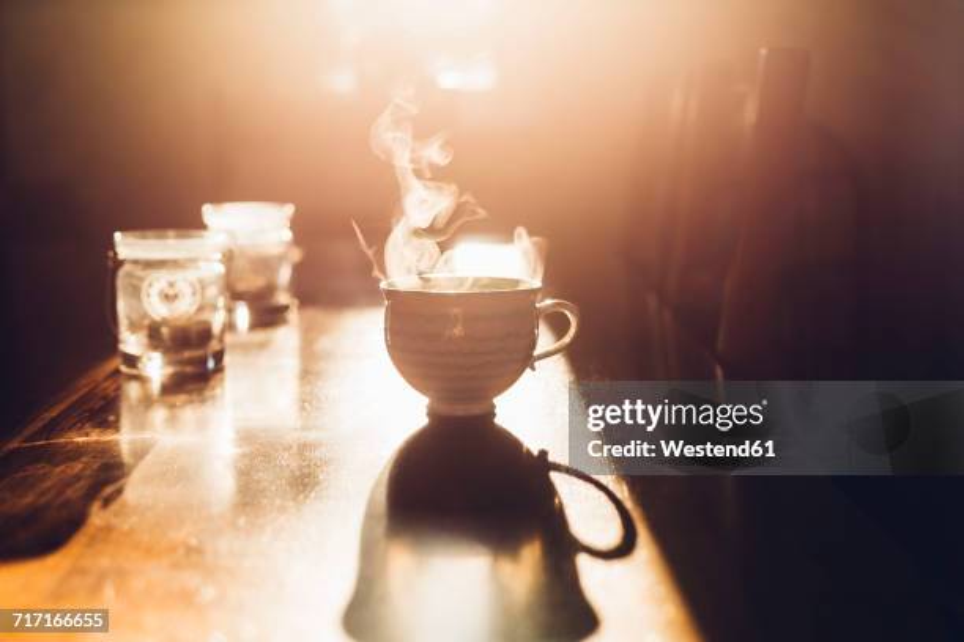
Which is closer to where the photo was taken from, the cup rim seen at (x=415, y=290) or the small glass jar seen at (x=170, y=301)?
The cup rim.
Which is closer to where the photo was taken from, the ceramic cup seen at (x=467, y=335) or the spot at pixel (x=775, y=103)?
The ceramic cup seen at (x=467, y=335).
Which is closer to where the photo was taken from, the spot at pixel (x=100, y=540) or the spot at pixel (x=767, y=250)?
The spot at pixel (x=100, y=540).
